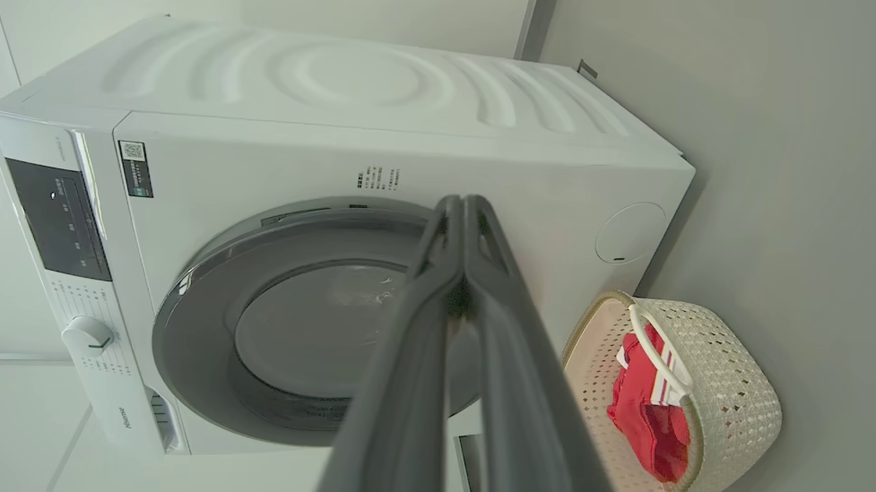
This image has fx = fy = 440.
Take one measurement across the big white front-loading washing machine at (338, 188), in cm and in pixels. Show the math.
Actual span ≈ 85.0 cm
Edge pixels: (52, 308), (592, 84)
Apparent span = √((592 − 52)² + (308 − 84)²) = 585 px
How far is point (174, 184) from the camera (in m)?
0.45
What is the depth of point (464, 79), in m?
0.72
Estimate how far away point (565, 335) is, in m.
0.68
